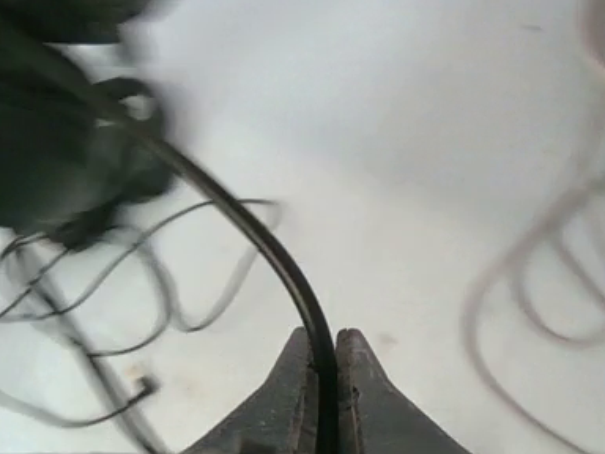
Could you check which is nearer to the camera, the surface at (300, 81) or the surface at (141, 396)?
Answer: The surface at (141, 396).
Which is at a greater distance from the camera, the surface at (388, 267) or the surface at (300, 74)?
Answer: The surface at (300, 74).
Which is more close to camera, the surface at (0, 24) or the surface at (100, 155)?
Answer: The surface at (0, 24).
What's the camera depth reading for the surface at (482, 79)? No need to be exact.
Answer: 22 inches.
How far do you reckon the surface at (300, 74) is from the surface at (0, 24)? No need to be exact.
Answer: 19 inches.
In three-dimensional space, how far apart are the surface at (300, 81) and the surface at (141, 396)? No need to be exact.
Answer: 12 inches.
